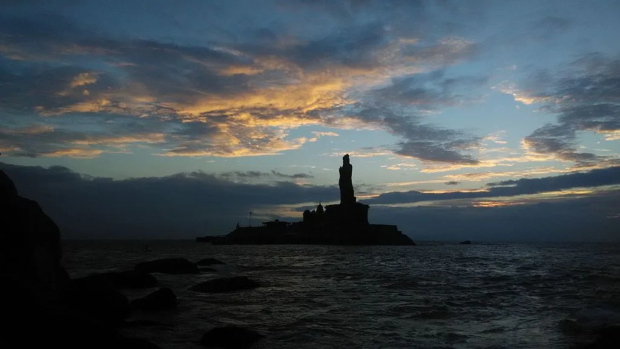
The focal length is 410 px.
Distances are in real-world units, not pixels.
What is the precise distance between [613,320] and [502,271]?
111ft

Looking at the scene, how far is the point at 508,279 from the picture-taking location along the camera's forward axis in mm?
43031

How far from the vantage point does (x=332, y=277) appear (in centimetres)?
4509

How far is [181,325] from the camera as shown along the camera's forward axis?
20.0m

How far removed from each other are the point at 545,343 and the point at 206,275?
3655cm

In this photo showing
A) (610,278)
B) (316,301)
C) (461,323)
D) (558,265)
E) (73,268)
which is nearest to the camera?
(461,323)

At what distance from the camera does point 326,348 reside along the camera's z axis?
1652 cm

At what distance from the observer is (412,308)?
25.3 m

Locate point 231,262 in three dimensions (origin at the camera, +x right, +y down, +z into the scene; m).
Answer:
(-14.41, 16.08, 74.75)

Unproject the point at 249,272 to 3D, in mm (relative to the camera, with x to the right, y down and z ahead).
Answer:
(-7512, 12146, 50219)

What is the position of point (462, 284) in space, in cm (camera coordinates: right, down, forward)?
(1441, 1040, 3850)

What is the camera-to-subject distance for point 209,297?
96.1 feet

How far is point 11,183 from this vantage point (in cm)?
1983

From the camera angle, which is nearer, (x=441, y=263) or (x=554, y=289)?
(x=554, y=289)

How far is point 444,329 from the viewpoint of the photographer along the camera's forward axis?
19797mm

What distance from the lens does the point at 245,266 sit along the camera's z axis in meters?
60.9

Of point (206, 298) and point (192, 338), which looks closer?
point (192, 338)

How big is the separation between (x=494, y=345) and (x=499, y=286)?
73.4 ft

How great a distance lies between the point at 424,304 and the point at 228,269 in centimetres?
3513

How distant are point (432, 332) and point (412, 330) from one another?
92cm

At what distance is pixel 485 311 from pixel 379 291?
962cm

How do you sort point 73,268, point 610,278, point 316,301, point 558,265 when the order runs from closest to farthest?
point 316,301 → point 610,278 → point 73,268 → point 558,265

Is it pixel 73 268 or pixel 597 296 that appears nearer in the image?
pixel 597 296
